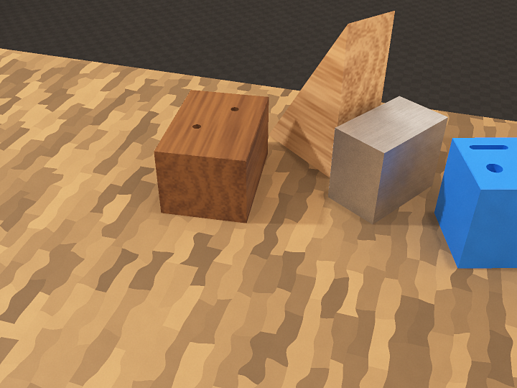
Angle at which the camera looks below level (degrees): 37
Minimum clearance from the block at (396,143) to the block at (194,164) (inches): 2.0
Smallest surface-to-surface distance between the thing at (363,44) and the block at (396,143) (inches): 0.3
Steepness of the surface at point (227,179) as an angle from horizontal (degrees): 90
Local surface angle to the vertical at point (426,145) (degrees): 0
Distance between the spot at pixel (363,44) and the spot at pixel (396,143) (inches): 2.7
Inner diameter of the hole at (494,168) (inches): 0.4
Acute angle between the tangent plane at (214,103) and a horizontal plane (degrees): 0
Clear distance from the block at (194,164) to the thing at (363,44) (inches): 0.7
